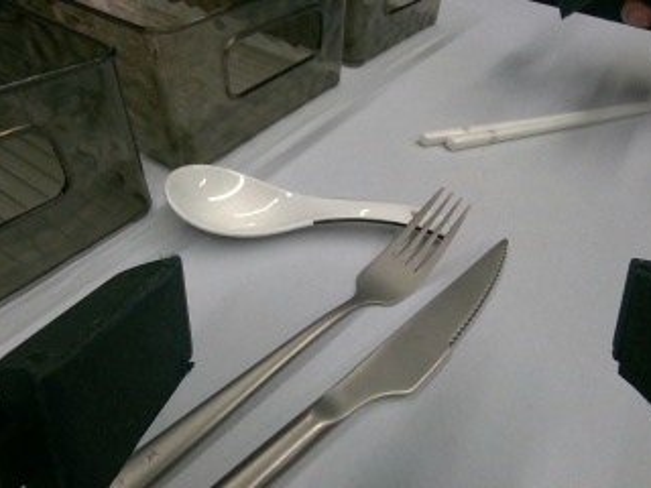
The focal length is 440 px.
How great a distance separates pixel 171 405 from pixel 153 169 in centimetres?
13.5

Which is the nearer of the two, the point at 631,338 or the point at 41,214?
the point at 631,338

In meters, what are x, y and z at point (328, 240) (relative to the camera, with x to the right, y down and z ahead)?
(0.002, -0.001, 0.216)

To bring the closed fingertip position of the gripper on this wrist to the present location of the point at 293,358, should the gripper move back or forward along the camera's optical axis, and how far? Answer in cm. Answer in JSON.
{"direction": "forward", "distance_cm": 5.9}

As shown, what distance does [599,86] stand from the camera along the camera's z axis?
35.0 centimetres

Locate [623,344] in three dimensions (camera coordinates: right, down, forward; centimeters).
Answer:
(5.6, 1.9, 7.8)

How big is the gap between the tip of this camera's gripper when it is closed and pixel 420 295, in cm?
8.8

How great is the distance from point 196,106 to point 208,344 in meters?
0.117

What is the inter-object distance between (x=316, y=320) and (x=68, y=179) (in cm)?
11.1

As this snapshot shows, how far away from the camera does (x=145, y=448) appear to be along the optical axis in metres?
0.147

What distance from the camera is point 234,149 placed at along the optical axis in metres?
0.261

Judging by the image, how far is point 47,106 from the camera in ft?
0.527

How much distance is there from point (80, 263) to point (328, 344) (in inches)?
4.48

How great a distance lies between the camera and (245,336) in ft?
0.583

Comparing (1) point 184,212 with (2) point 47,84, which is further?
(1) point 184,212

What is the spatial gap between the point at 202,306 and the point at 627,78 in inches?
15.83

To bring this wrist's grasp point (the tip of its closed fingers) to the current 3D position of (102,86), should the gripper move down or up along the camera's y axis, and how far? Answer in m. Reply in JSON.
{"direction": "up", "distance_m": 0.067}

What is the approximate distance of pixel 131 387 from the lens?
72 millimetres

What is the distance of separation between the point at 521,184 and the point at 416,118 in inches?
3.40

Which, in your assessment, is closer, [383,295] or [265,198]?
[383,295]

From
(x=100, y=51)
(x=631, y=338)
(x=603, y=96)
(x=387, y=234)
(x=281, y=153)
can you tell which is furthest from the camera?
(x=603, y=96)

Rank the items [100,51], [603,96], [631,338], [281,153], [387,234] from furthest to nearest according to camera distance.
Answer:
1. [603,96]
2. [281,153]
3. [387,234]
4. [100,51]
5. [631,338]

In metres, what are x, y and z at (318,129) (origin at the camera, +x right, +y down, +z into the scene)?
(-0.004, -0.073, 0.282)

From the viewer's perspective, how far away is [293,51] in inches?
12.62

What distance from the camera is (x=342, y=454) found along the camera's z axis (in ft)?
0.485

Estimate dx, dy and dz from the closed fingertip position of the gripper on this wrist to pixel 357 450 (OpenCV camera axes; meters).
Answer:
(-0.008, 0.063, 0.037)

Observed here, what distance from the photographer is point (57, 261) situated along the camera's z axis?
0.632 feet
